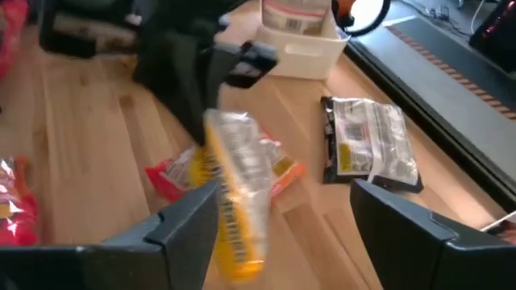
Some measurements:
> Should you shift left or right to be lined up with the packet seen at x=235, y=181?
Left
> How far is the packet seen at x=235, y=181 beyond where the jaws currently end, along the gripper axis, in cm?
Roughly 5.4 centimeters
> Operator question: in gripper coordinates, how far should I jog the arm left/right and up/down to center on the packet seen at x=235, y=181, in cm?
2.8 centimeters left, 2.5 centimeters down
